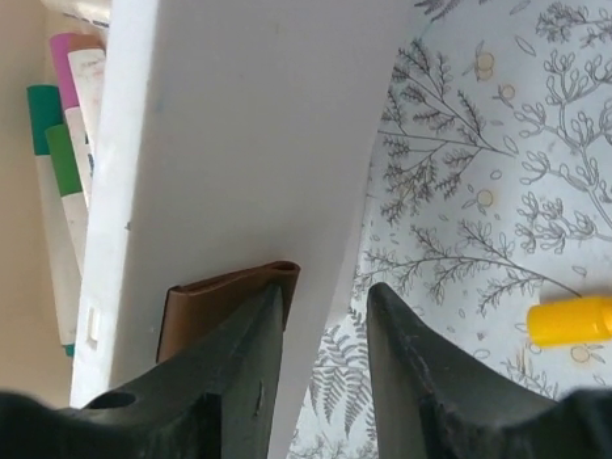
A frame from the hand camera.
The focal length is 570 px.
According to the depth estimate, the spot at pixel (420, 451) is 0.070 m from the camera.
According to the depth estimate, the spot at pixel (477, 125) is 0.291 m from the camera.
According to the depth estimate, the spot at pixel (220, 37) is 0.108 m from the camera.
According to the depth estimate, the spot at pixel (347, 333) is 0.378 m from the camera.
